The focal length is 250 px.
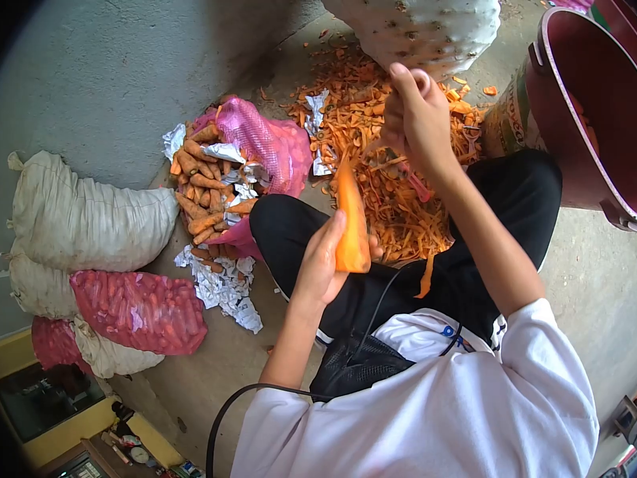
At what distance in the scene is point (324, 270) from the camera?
28.8 cm

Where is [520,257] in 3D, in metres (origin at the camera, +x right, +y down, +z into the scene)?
(0.228, 0.021, 0.207)

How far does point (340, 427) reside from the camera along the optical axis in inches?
9.14

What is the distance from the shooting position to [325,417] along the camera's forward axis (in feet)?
0.82

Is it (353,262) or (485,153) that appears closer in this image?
(353,262)

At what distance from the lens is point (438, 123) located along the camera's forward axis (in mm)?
199

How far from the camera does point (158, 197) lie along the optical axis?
936 millimetres

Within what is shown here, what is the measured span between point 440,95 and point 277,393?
0.44 meters

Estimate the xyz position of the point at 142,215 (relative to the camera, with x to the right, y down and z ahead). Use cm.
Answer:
(-73.7, -9.9, 82.3)

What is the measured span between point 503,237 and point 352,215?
7.27 inches

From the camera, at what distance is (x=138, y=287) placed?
0.82 meters

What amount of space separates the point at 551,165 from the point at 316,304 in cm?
40.7

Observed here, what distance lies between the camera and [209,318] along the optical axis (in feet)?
3.55

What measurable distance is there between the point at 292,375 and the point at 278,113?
86.7cm

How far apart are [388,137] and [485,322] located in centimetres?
31.6

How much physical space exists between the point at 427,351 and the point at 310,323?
0.18 m

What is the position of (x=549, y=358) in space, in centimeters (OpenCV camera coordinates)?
(23.7, 12.6, 14.3)

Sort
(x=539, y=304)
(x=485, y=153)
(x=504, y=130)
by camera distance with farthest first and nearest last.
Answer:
(x=485, y=153), (x=504, y=130), (x=539, y=304)

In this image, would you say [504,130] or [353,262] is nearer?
[353,262]

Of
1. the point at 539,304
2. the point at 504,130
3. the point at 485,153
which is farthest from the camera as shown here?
the point at 485,153

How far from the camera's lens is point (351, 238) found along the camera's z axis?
29.3 centimetres

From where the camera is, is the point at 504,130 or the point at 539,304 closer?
the point at 539,304

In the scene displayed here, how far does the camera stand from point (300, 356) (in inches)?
12.87
